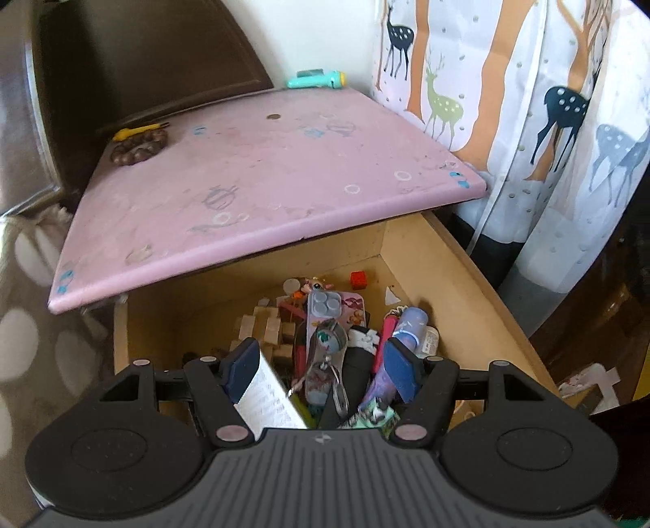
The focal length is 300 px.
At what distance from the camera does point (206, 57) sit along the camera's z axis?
0.391m

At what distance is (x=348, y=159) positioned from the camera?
318 millimetres

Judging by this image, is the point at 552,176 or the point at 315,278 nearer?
the point at 552,176

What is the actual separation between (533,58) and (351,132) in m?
0.249

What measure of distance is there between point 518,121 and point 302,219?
0.260 meters

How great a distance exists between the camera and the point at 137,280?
0.221 m

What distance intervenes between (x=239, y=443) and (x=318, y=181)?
266mm

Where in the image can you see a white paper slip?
[270, 396]

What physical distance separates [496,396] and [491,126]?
1.068 feet

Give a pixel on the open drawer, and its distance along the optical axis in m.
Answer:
(467, 284), 0.293 m

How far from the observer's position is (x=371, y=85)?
1.601 ft

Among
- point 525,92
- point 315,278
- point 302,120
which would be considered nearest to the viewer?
point 525,92

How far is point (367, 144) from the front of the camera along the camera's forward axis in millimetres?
344

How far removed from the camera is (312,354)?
330 millimetres

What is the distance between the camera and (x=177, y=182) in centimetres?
29.9

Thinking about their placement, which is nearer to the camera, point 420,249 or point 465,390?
point 465,390

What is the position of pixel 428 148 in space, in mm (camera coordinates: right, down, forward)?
(133, -155, 346)

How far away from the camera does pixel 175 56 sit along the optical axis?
14.40 inches

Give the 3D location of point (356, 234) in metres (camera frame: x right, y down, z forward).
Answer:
(0.048, -0.052, 0.428)
